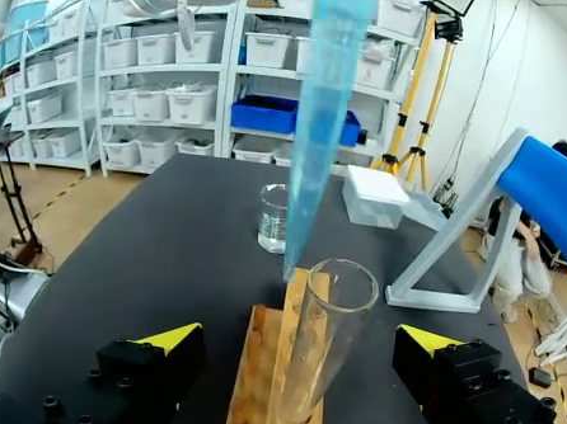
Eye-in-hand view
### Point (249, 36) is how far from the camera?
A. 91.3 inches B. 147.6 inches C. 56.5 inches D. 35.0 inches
C.

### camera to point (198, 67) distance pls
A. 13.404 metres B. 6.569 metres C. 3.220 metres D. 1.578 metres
D.

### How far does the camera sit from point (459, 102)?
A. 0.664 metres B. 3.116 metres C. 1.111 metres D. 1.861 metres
D.

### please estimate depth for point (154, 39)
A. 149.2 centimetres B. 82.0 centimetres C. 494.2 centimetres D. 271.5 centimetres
A.

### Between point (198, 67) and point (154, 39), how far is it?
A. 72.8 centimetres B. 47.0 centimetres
B.

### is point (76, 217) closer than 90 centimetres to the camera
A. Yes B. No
B.

